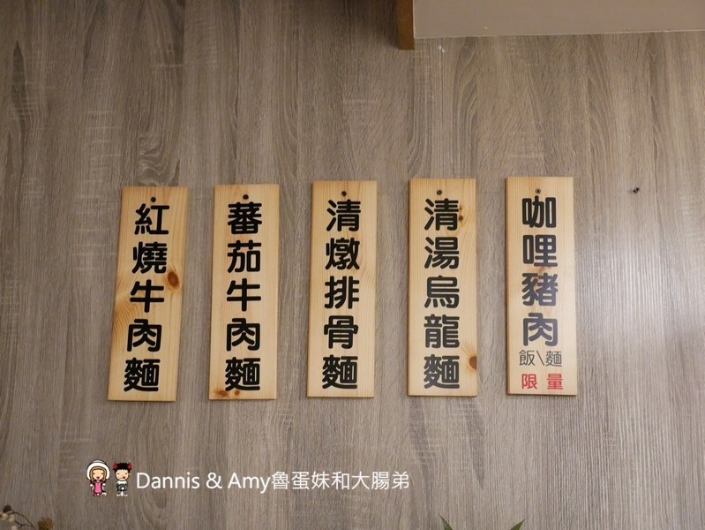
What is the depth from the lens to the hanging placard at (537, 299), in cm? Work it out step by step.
Opposite edges: (540, 176), (540, 395)
Actual size across the view: about 31.0 cm
Apparent size = 395 - 176 = 219 px
Focal length: about 1180 px
Distance = focal length * actual size / apparent size = 1180 * 31.0 / 219 = 167.0 cm
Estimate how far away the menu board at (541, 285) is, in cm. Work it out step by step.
Opposite edges: (541, 176), (541, 394)
Actual size across the view: about 30.7 cm
Apparent size = 394 - 176 = 218 px
Distance = focal length * actual size / apparent size = 1180 * 30.7 / 218 = 166.2 cm
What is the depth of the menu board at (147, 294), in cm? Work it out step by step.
Opposite edges: (155, 187), (141, 401)
Actual size across the view: about 30.8 cm
Apparent size = sqrt((155 - 141)^2 + (401 - 187)^2) = 214 px
Distance = focal length * actual size / apparent size = 1180 * 30.8 / 214 = 169.8 cm
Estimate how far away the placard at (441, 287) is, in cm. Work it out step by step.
Opposite edges: (441, 178), (440, 396)
Actual size across the view: about 31.0 cm
Apparent size = sqrt((441 - 440)^2 + (396 - 178)^2) = 218 px
Distance = focal length * actual size / apparent size = 1180 * 31.0 / 218 = 167.8 cm
